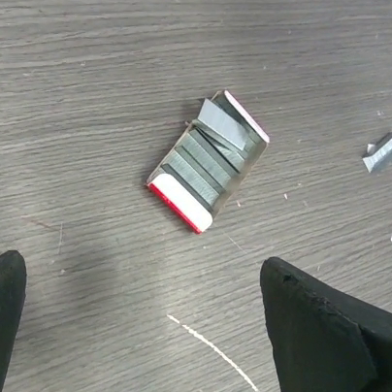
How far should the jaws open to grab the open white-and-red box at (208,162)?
4.1 cm
